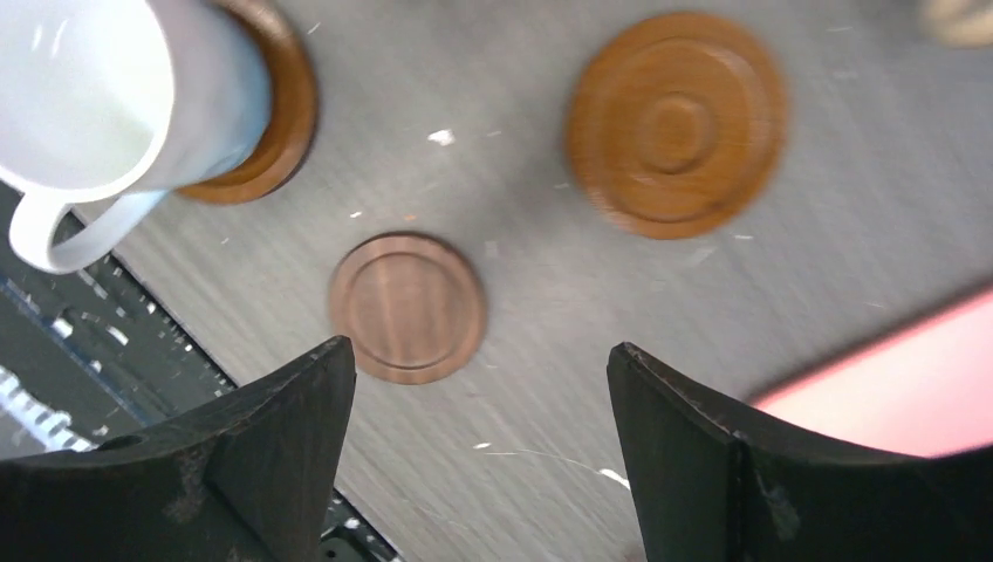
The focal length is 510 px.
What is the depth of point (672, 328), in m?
0.292
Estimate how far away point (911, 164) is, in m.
0.262
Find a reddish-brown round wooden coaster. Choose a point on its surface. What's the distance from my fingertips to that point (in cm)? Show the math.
Where the fingertips would meet: at (480, 349), depth ≈ 14.9 cm
Reddish-brown round wooden coaster: at (675, 123), depth ≈ 25.4 cm
Forward = object depth - fingertip depth = 25.4 - 14.9 = 10.5 cm
Right of the fingertips ≈ 9.6 cm
Down from the fingertips ≈ -10.1 cm
Straight-line distance = √(forward² + right² + down²) = √(10.5² + 9.6² + (-10.1)²) = 17.4 cm
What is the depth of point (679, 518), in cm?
9.4
